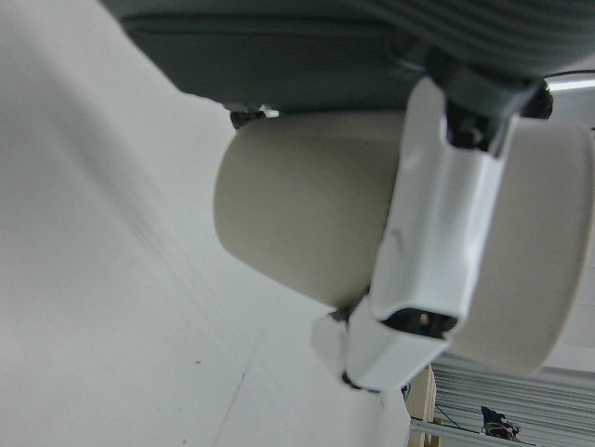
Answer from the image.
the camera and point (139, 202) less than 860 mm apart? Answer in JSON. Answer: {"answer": true}
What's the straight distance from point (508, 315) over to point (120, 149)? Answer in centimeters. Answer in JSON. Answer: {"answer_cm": 33}
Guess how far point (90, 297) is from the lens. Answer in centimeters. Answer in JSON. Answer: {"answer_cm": 33}
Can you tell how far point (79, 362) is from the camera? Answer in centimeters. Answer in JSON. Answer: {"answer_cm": 32}
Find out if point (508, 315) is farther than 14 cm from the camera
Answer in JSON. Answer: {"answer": false}
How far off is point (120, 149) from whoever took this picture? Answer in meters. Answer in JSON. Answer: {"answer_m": 0.35}
